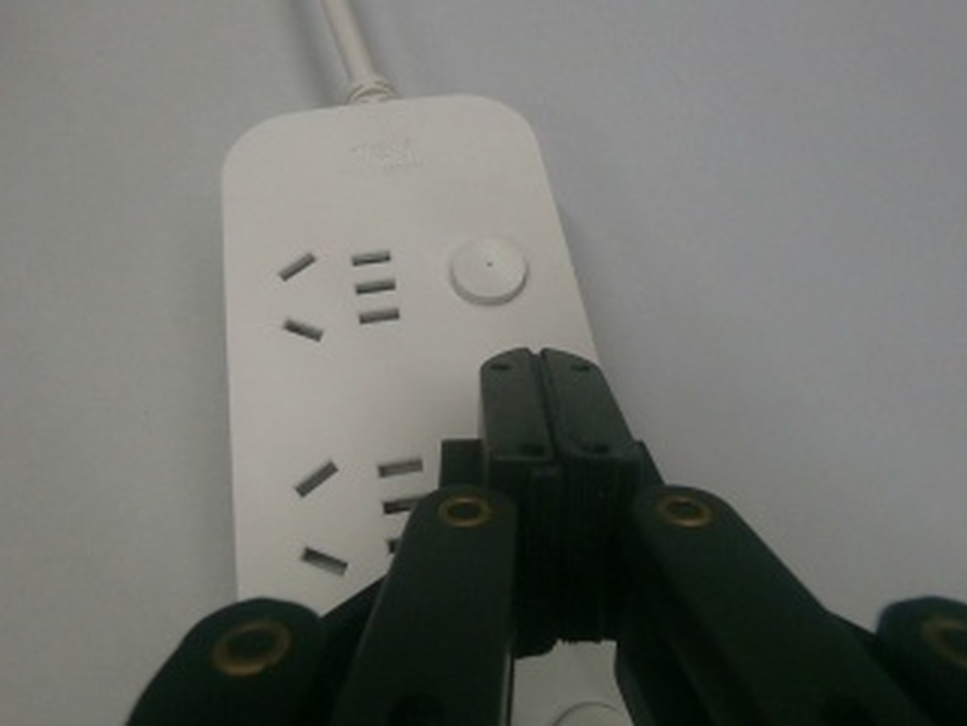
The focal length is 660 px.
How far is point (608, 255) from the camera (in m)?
0.168
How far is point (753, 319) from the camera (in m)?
0.162
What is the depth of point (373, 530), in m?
0.108
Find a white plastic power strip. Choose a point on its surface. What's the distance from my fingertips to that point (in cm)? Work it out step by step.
Where the fingertips would meet: pixel (516, 401), depth ≈ 11.2 cm
White plastic power strip: pixel (400, 276), depth ≈ 12.7 cm
Ahead = object depth − fingertip depth = 12.7 − 11.2 = 1.5 cm
Right of the fingertips ≈ -2.1 cm
Down from the fingertips ≈ -2.3 cm
Total distance = √(ahead² + right² + down²) = √(1.5² + (-2.1)² + (-2.3)²) = 3.5 cm
